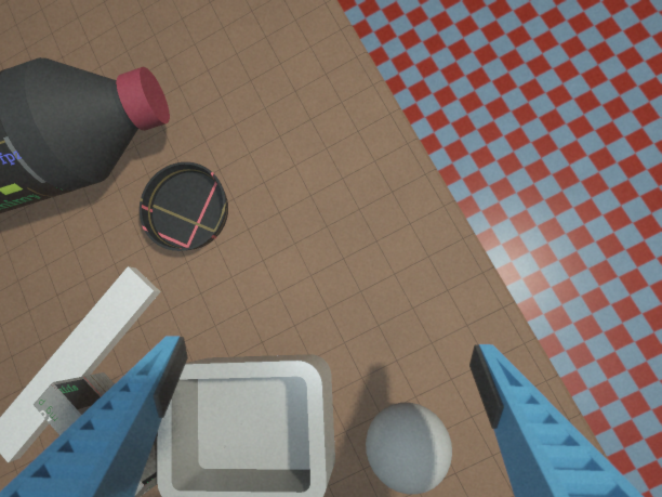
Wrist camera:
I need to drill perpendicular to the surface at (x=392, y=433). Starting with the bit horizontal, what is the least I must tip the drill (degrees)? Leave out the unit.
52

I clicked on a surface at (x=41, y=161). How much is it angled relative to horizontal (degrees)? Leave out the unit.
56

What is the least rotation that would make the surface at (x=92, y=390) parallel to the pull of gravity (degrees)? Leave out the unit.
0

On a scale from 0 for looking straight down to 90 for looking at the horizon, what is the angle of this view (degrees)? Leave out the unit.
11

